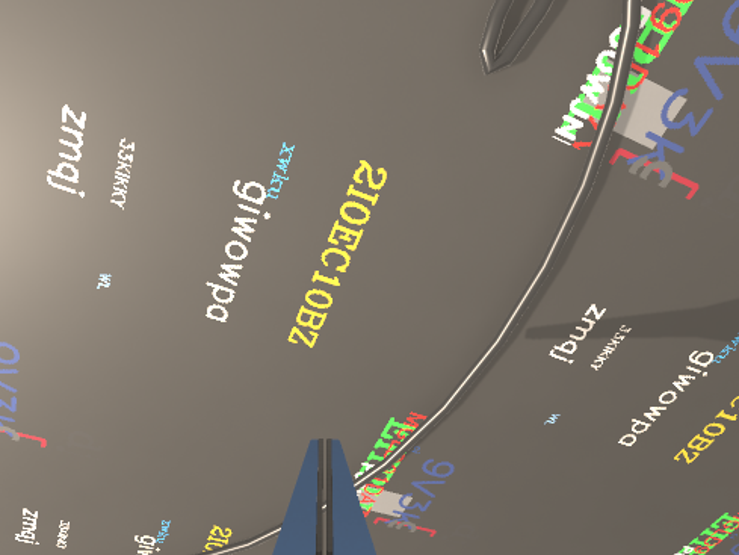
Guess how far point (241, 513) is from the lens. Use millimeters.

approx. 190 mm

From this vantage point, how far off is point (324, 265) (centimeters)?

approx. 14.3 cm

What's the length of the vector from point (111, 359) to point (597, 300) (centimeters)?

approx. 17.2 cm

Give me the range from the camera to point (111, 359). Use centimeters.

approx. 15.0 cm

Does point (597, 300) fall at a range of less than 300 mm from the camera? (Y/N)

Y

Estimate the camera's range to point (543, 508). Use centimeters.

approx. 20.5 cm

